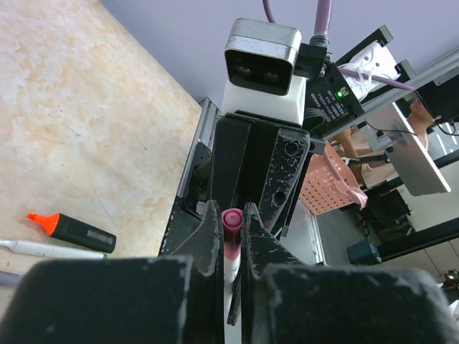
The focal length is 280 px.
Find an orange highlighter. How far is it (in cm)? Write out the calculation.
Pixel: (59, 226)
Edges: (27, 216), (115, 243)
Size in the image = √((115 − 27)² + (243 − 216)²) = 92 px
True size ≈ 9.7 cm
Distance from the camera = focal length × true size ÷ size in the image = 280 × 9.7 ÷ 92 = 29.5 cm
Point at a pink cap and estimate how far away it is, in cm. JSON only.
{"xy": [232, 216], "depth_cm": 11.7}
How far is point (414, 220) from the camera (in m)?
4.029
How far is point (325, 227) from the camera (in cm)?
332.9
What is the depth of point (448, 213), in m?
3.768
